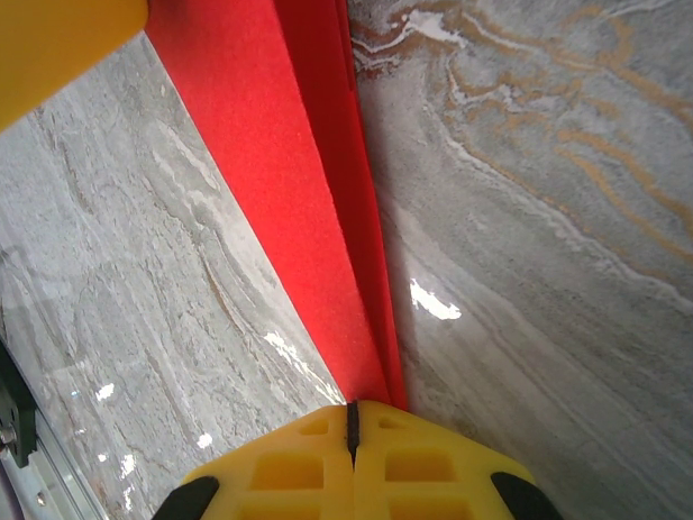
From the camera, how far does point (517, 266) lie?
0.069 metres

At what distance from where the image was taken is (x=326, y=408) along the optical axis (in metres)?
0.087

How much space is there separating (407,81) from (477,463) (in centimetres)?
6.2

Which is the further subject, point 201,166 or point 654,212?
point 201,166

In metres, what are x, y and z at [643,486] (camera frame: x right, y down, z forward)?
(0.043, 0.033, 0.062)

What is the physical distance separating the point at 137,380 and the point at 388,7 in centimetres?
16.1

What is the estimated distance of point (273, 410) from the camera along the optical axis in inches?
4.62

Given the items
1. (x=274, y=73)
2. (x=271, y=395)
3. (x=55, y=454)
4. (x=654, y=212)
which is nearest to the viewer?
(x=654, y=212)

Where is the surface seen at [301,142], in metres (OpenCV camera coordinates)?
(-0.009, -0.023, 0.084)

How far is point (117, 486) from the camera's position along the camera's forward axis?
0.697 feet

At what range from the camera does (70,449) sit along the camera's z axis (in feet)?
0.839

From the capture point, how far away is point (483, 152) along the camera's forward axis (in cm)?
6.9

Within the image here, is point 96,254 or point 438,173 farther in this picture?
point 96,254

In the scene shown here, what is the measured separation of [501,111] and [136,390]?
0.560ft

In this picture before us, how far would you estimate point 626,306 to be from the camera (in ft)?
0.196

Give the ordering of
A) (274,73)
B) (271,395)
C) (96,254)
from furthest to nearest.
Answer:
(96,254) > (271,395) > (274,73)

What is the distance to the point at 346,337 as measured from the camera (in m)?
0.090

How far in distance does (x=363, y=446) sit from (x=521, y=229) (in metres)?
0.043

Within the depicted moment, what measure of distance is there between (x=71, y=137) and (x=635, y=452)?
0.200 metres

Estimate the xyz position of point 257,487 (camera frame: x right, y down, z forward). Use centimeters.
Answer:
(-1.3, 3.4, 6.5)

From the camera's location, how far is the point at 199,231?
0.124 meters
